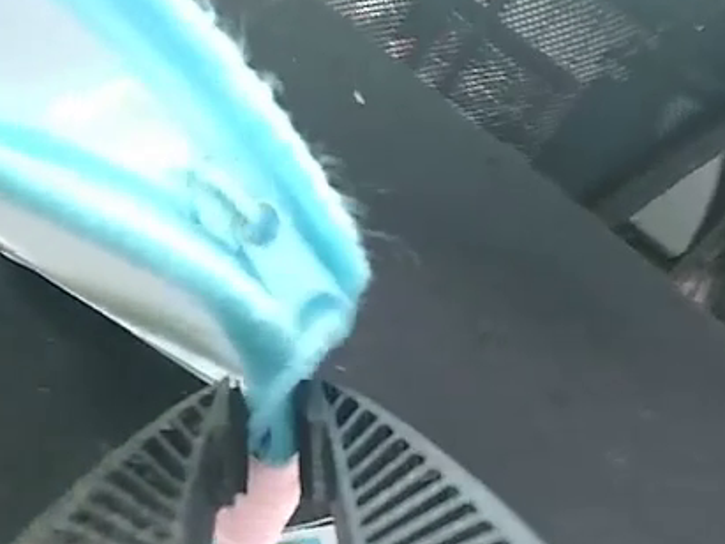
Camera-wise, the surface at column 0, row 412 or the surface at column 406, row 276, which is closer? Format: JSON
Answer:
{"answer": "surface at column 0, row 412"}
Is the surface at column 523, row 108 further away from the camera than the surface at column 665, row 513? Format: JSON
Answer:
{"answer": true}
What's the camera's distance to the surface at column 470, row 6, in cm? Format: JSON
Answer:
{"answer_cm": 49.3}
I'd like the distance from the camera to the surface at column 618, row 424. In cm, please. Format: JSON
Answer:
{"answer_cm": 34.3}
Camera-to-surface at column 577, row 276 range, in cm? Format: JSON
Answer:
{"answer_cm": 39.4}
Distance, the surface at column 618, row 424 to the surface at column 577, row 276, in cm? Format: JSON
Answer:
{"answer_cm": 8.1}
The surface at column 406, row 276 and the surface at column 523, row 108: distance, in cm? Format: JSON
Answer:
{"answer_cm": 20.5}
